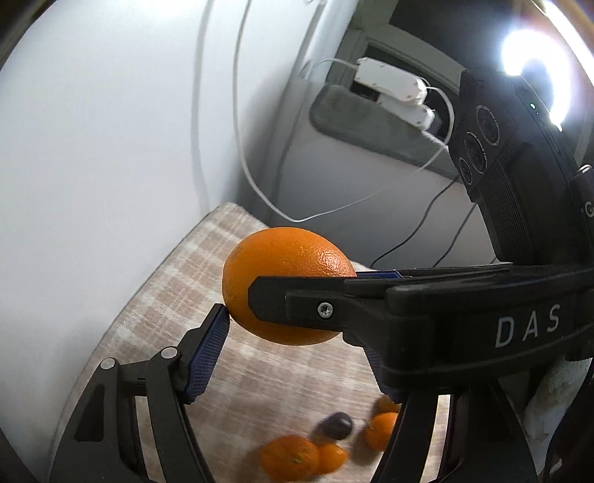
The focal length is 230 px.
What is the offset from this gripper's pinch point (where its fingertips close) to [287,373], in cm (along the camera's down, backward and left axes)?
(6.9, -3.8, 0.4)

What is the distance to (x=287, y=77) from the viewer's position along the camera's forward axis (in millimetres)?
290

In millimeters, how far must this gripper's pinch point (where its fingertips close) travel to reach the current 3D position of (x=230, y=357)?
81

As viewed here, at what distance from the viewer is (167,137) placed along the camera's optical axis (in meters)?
0.138

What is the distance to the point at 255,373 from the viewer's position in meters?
0.161

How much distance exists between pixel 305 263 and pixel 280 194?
1.198 feet

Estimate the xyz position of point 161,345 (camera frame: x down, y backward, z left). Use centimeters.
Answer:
(7.8, -14.9, 10.5)

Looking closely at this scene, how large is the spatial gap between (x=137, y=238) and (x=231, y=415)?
15.4 cm

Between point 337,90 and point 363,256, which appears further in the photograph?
point 363,256

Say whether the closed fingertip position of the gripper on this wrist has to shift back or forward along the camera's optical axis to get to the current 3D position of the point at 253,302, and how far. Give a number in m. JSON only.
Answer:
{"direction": "back", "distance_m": 0.044}

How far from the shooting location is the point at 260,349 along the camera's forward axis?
17.8 centimetres

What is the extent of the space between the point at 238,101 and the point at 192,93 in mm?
86

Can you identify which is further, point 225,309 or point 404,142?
point 404,142

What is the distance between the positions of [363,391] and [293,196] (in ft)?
1.172

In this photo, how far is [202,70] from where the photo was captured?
0.127 metres

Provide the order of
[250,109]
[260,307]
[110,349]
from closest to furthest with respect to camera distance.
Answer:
[260,307] → [110,349] → [250,109]

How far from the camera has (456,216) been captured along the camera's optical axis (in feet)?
1.149

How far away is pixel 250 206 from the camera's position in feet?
1.498

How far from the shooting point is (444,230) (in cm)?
37.3

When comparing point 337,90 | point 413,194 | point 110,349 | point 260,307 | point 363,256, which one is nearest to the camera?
point 260,307

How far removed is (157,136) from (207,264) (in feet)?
0.445

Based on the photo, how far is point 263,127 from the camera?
0.316 meters

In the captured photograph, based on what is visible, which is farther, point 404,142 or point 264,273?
point 404,142

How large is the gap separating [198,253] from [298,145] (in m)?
0.264

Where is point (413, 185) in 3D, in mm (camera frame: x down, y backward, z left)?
(-108, -350, -210)

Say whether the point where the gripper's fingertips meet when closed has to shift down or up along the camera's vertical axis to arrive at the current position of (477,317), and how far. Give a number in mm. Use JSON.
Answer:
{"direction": "up", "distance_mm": 22}

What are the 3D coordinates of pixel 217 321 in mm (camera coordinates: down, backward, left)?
(33, -94, 33)
